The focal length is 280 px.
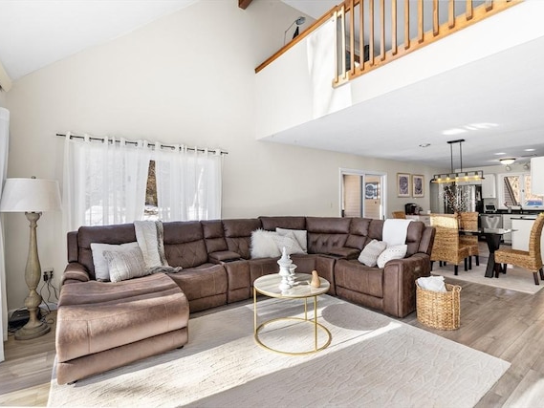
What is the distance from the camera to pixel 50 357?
2.21 m

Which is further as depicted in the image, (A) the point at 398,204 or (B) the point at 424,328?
(A) the point at 398,204

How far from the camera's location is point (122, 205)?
11.4 feet

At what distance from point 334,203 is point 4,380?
5.34 metres

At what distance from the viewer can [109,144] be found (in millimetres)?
3408

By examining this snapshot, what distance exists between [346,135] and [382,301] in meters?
2.67

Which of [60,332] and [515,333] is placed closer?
[60,332]

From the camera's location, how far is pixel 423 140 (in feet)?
16.2

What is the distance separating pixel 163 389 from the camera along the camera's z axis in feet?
5.94

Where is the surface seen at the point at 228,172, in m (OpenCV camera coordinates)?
(-0.72, -0.51, 4.54)

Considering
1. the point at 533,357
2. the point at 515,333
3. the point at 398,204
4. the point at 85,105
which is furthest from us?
the point at 398,204

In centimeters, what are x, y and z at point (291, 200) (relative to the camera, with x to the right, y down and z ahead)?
(36, -7, 536)

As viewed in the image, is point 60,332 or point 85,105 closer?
point 60,332

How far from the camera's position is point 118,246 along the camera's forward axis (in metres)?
2.97

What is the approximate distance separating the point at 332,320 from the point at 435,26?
2839 mm

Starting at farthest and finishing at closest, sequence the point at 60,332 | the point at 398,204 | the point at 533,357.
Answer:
the point at 398,204, the point at 533,357, the point at 60,332

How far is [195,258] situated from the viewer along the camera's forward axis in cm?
357

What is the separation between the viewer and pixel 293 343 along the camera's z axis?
7.73ft

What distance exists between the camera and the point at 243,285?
3342mm

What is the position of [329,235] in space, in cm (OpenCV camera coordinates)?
(89, 49, 433)

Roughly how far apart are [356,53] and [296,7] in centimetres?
169

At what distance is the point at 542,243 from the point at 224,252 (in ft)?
19.5

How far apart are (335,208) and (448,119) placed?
9.16 ft
